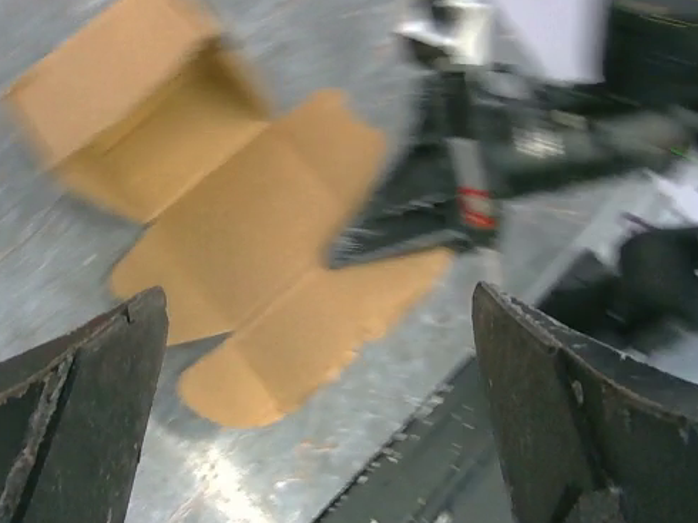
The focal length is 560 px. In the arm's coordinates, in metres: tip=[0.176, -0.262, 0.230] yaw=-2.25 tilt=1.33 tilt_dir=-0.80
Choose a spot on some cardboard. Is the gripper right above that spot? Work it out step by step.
Cardboard: at (148, 117)
Spot straight below the gripper: (159, 402)
Offset right in the image: about -0.033 m
Offset up in the image: about 0.174 m
Image right, in the arm's axes = (cos(yaw), sin(yaw)) = (cos(-2.25), sin(-2.25)) = (-0.628, -0.778)
Image up, in the arm's axes = (-sin(yaw), cos(yaw)) = (0.778, -0.628)
Move = offset right * image right + offset up * image up = -0.033 * (-0.628, -0.778) + 0.174 * (0.778, -0.628) = (0.156, -0.084) m
New position = tip + move = (0.176, -0.262) + (0.156, -0.084) = (0.332, -0.346) m
Length of the move = sqrt(0.156^2 + (-0.084)^2) = 0.177 m
Lined up (within 0.02 m)? 0.177 >= 0.02, so no
